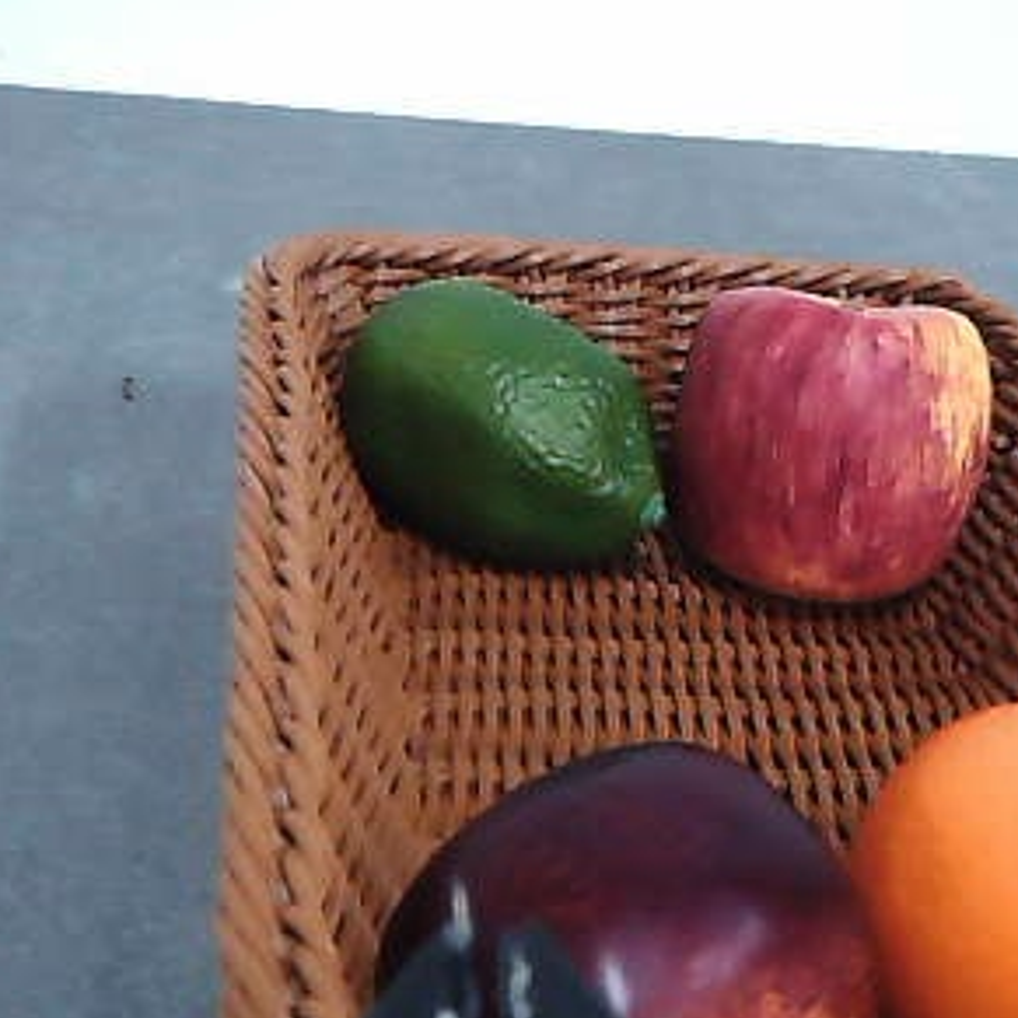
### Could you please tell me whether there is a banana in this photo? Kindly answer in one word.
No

### Does the green fruit at 502,421 have a width larger than 4 centimeters?
yes

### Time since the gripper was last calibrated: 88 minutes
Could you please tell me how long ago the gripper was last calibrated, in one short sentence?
The gripper was last calibrated 88 minutes ago.

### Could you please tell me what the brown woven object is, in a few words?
A wicker-style basket

### Not the length, the width: how wide is the red apple at 827,435? Report lengths in cm. Just the number.
6.7

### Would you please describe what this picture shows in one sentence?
A brown woven basket on a grey surface holds a green fruit, a red apple, a dark purple item and a round orange item.

